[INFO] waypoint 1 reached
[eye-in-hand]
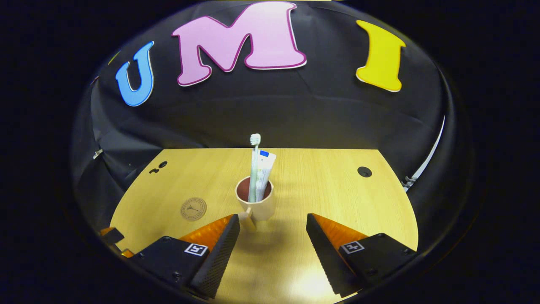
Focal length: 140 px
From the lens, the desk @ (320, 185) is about 352 mm away.
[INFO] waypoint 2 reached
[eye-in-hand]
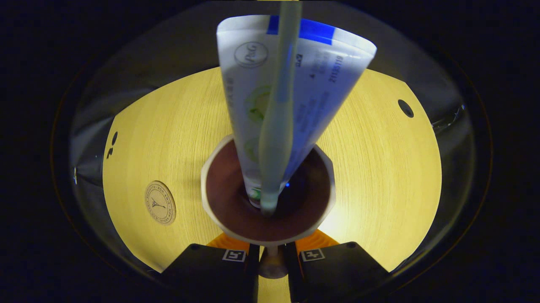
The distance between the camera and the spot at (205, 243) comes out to 141 mm.
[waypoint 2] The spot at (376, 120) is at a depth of 176 mm.
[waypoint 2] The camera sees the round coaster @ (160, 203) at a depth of 158 mm.
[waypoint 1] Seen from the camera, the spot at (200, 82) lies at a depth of 293 mm.
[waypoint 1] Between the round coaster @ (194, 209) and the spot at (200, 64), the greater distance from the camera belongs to the round coaster @ (194, 209).
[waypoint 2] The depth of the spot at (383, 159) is 158 mm.
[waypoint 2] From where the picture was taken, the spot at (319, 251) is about 62 mm away.
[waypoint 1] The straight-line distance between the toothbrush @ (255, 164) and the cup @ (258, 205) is 91 mm.
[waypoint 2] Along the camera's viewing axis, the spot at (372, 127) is 173 mm out.
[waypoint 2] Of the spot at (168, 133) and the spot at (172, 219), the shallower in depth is the spot at (172, 219).
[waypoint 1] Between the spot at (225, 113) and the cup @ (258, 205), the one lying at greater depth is the spot at (225, 113).
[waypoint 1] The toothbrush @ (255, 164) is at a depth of 263 mm.
